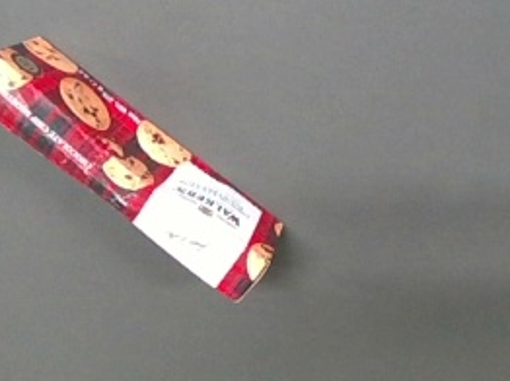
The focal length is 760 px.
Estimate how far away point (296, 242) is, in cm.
58.5
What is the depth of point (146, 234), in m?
0.55
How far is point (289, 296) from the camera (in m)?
0.59
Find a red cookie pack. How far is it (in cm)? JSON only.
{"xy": [28, 84], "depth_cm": 50.4}
